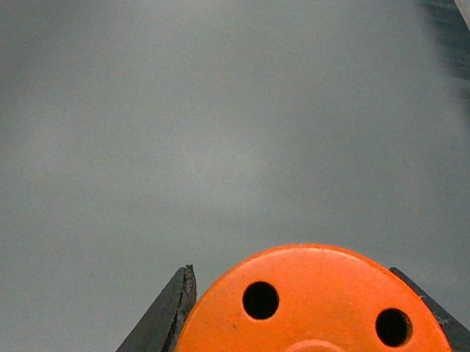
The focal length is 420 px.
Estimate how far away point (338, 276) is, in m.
0.069
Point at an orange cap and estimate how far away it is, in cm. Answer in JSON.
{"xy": [306, 326], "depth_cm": 6.5}
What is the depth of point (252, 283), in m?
0.069
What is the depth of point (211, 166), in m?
1.356
